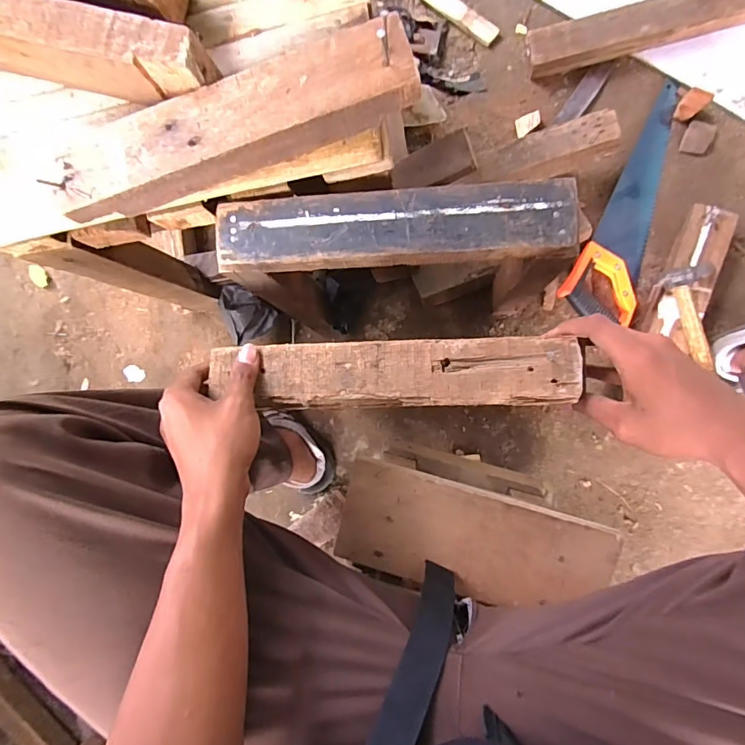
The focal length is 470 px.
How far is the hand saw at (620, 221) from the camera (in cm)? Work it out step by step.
Endpoints: (667, 80), (611, 320)
Physical span ≈ 38.9 cm
Span in pixels = sqrt((667 - 611)^2 + (320 - 80)^2) = 246 px
Distance = focal length * physical span / span in pixels = 470 * 38.9 / 246 = 74.3 cm
